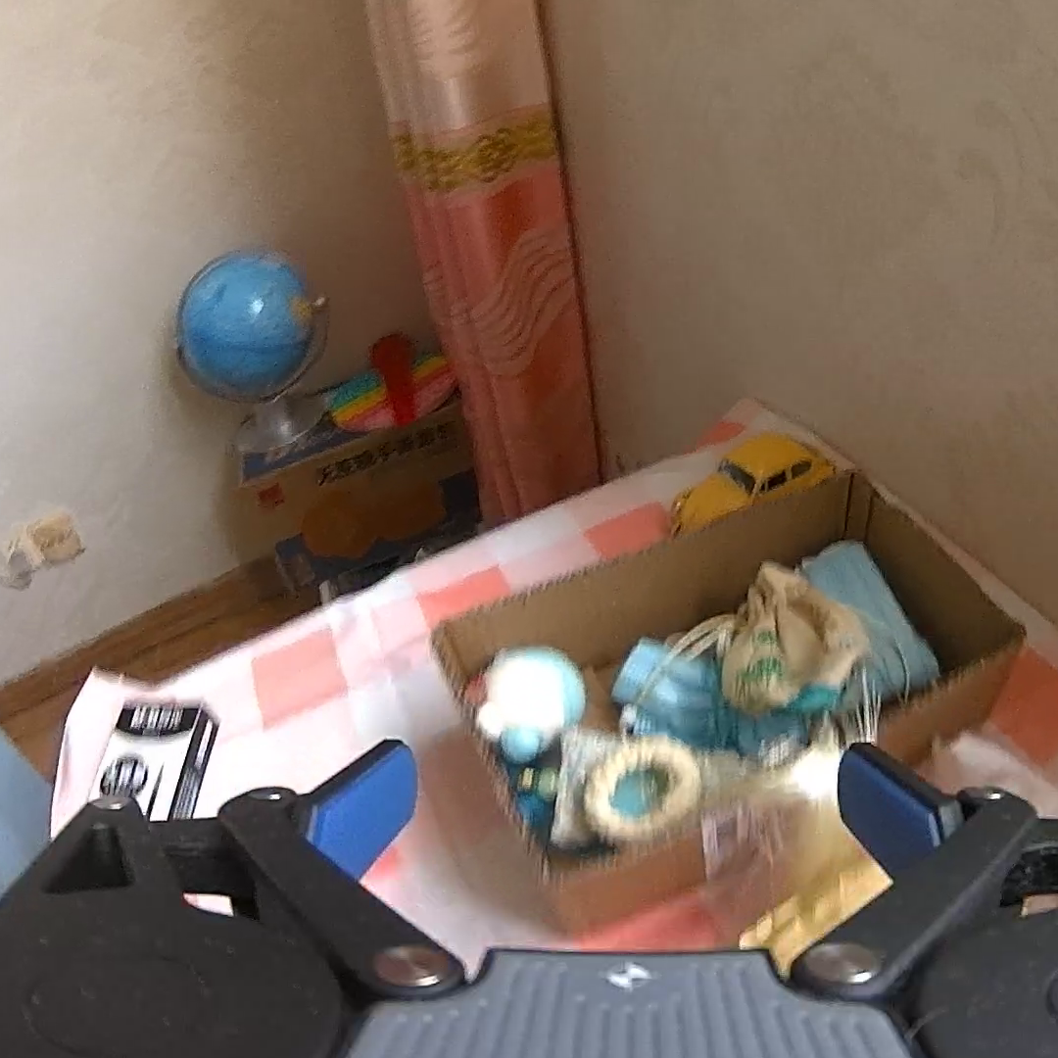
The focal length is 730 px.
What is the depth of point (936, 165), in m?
0.316
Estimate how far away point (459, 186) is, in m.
0.647
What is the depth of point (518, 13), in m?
0.570
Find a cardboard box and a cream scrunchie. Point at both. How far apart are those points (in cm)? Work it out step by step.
Cardboard box: pixel (339, 501), depth ≈ 97.7 cm
Cream scrunchie: pixel (665, 757), depth ≈ 28.0 cm
Offset in the image plane ≈ 46.1 cm
Depth offset = 97.7 − 28.0 = 69.7 cm
Straight-line distance = √(offset in the image plane² + depth offset²) = √(46.1² + 69.7²) = 83.6 cm
